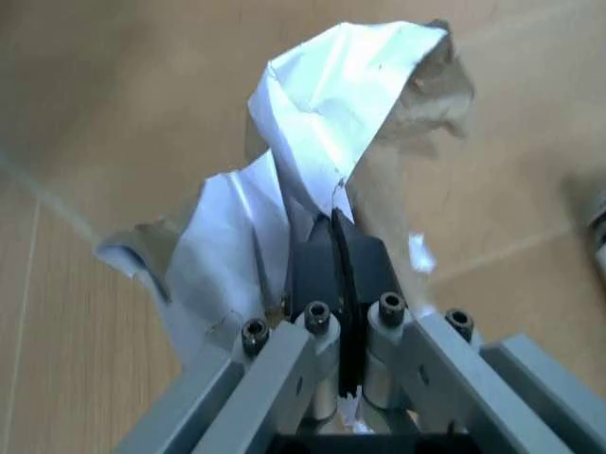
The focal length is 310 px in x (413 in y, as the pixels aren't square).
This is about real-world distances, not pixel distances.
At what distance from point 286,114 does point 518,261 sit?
0.529 feet

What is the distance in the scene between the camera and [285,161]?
5.59 inches

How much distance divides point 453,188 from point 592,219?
86 millimetres

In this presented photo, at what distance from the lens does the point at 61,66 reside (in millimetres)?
299

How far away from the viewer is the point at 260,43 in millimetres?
279

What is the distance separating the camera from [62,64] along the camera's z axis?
0.299 m

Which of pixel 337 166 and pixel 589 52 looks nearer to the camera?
pixel 337 166

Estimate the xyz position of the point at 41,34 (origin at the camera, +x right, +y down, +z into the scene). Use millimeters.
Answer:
(-274, -156, 320)

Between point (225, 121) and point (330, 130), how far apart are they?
0.135 m

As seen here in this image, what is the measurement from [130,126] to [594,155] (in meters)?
0.358

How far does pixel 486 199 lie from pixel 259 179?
157 millimetres

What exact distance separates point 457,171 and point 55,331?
0.292 meters

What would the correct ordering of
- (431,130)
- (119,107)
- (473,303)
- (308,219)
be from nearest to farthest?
(308,219)
(473,303)
(431,130)
(119,107)

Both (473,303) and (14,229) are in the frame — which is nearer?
(473,303)

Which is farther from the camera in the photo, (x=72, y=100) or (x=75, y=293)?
(x=72, y=100)

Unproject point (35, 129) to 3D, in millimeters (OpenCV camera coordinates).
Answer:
(-239, -68, 273)

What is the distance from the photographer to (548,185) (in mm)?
202

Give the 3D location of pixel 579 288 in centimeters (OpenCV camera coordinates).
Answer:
(17.0, 2.7, 17.8)

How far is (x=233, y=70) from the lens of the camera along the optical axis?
27.0 cm

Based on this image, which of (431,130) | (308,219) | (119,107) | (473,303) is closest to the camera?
(308,219)

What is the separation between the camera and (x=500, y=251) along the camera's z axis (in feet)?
0.626

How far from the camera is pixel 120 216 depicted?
0.758 ft

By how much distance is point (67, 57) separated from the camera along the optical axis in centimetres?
30.3
